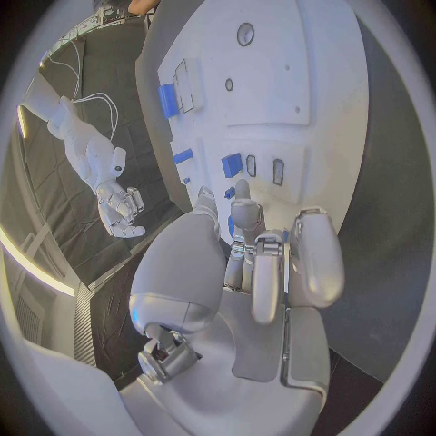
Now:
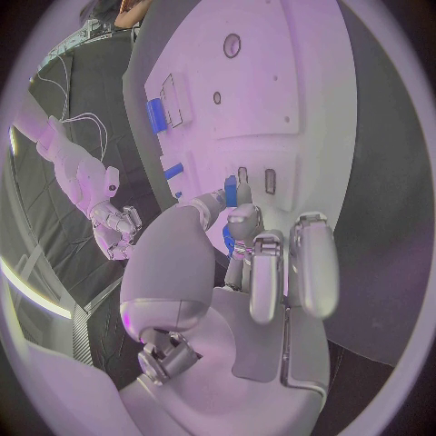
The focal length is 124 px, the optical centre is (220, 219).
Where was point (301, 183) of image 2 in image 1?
[308, 177]
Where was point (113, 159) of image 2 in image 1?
[124, 142]
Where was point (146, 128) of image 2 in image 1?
[158, 113]
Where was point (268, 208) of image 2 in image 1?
[274, 199]
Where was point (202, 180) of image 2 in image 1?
[210, 167]
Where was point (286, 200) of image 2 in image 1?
[293, 192]
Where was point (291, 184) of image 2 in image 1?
[298, 176]
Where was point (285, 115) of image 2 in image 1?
[296, 105]
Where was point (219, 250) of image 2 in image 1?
[224, 240]
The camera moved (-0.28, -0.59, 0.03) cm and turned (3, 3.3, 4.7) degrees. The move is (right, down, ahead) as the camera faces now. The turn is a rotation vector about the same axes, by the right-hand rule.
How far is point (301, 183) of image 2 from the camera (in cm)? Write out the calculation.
Same point in image 1: (308, 177)
Lens distortion: too large to triangulate
Depth by eye ≈ 10.8 cm
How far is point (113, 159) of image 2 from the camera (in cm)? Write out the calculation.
Same point in image 1: (124, 142)
Lens distortion: too large to triangulate
Depth by eye ≈ 72.6 cm
